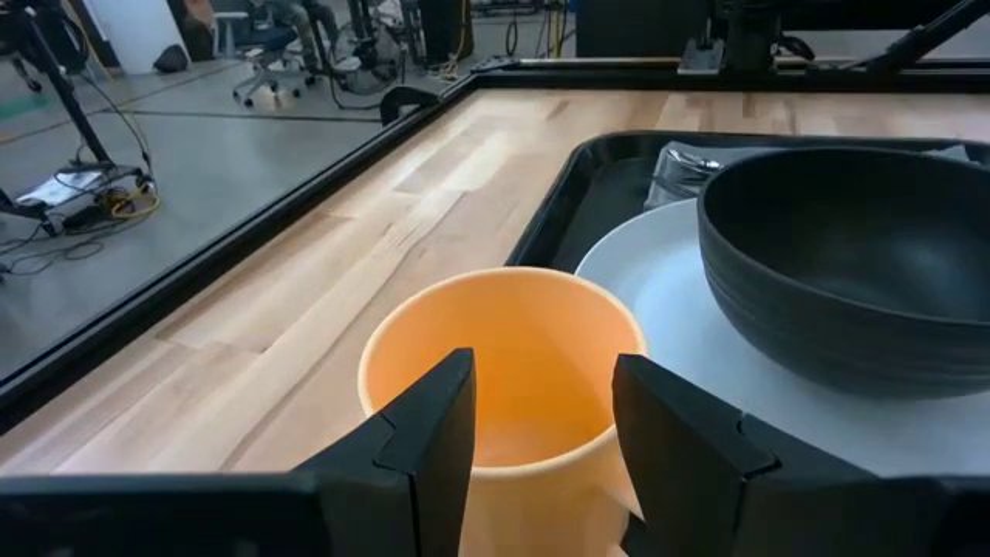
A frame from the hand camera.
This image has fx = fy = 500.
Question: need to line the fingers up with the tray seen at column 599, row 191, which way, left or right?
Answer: right

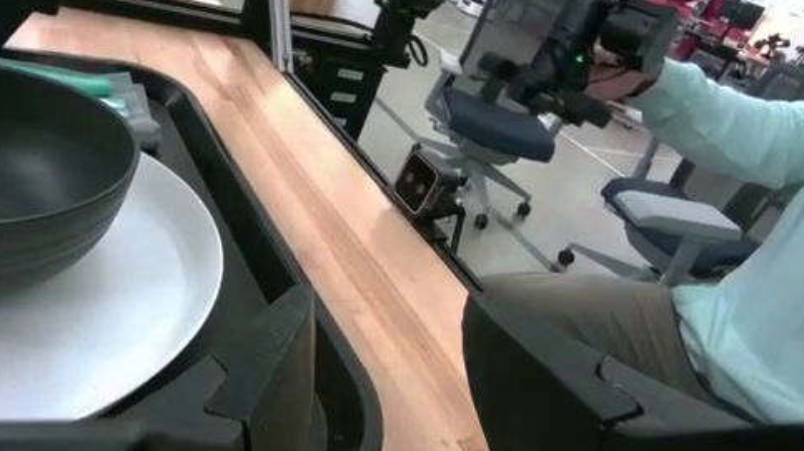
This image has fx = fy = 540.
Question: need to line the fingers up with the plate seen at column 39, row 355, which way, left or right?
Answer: left

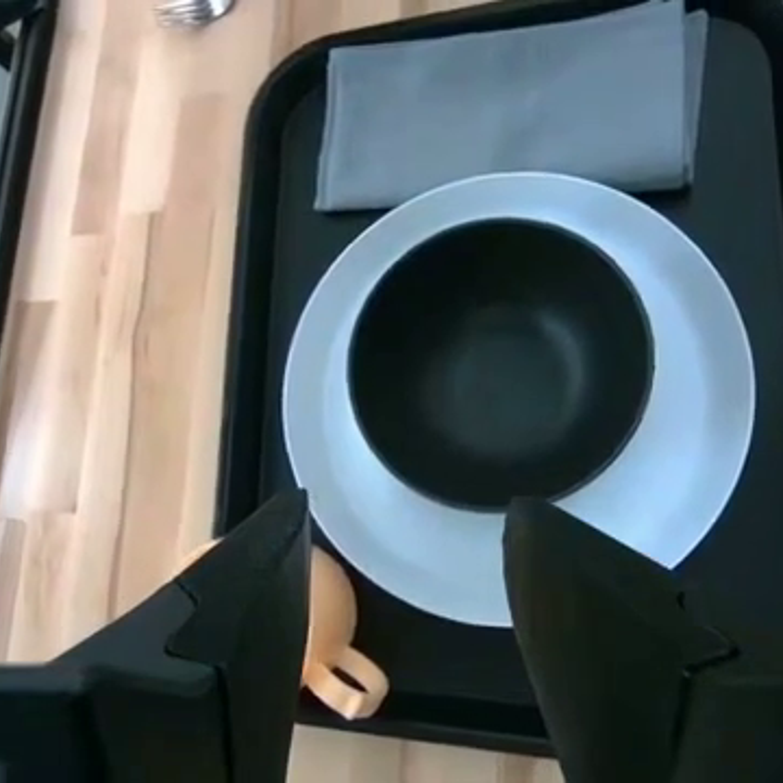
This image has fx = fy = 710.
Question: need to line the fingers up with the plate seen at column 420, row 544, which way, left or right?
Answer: right

